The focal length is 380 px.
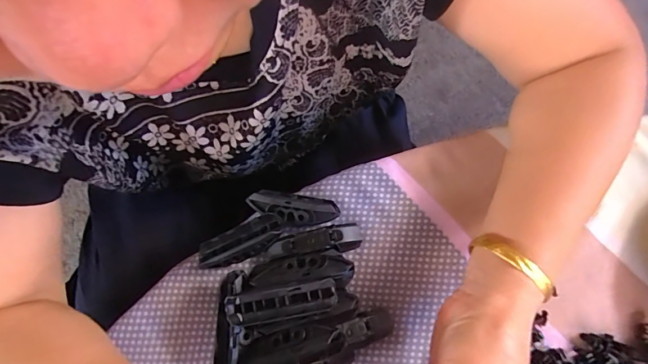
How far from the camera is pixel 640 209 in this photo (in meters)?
0.296

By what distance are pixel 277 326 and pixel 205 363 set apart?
79 millimetres

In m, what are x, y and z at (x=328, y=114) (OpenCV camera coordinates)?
(0.005, -0.068, 0.382)

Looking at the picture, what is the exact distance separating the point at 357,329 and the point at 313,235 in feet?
0.240

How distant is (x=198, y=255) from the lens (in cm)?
30.9

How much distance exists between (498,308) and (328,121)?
244 mm

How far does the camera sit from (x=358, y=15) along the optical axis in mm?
274

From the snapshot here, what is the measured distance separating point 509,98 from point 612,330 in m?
0.913

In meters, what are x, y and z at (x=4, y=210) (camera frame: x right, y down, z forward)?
(-0.226, 0.020, 0.266)

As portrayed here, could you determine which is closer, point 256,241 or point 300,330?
point 300,330

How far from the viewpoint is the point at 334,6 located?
0.847 ft

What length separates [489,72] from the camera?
1100mm

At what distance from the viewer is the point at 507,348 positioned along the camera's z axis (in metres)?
0.204

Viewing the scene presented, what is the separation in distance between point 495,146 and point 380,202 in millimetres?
107

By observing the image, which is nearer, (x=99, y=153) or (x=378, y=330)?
(x=378, y=330)

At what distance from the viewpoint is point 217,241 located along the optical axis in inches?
11.70

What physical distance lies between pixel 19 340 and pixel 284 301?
0.189m

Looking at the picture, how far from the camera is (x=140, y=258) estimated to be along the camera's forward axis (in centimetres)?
38.1

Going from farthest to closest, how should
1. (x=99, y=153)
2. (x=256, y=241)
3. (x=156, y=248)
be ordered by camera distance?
1. (x=156, y=248)
2. (x=99, y=153)
3. (x=256, y=241)

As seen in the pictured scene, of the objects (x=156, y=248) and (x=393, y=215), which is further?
(x=156, y=248)

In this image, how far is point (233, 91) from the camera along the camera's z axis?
0.986 feet

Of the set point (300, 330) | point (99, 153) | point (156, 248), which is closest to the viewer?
point (300, 330)

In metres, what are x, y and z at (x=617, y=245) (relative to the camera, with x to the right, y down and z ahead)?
(0.229, 0.050, 0.293)
